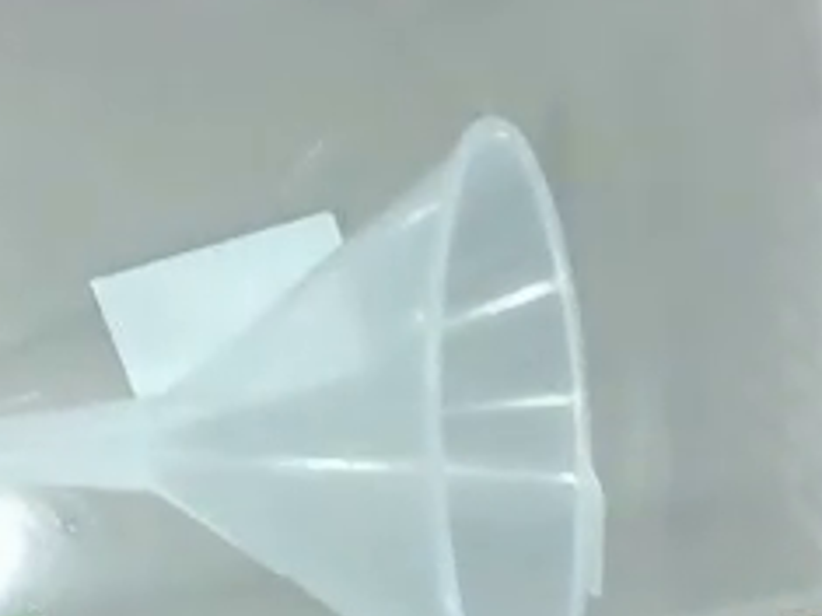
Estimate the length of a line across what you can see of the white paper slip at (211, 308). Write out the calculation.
Real size ≈ 4.1 cm
Edge pixels: (113, 341), (302, 278)
Size in the image = √((302 - 113)² + (341 - 278)²) = 199 px
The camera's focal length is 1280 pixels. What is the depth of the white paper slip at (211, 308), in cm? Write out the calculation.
Distance from the camera = focal length × real size / size in the image = 1280 × 4.1 / 199 = 26.4 cm
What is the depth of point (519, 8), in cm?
23.3
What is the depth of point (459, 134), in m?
0.242
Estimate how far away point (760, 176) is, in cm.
24.7
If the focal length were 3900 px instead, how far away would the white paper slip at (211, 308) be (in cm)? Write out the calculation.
Distance from the camera = focal length × real size / size in the image = 3900 × 4.1 / 199 = 80.4 cm
